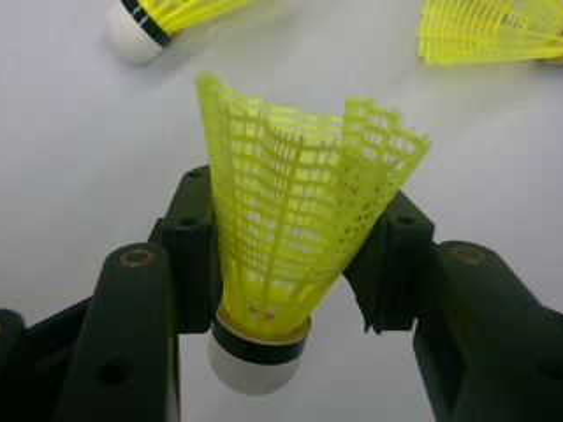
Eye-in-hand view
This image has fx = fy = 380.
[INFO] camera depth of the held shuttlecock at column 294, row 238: 81 millimetres
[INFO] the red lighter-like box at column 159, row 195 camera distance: No red lighter-like box in view
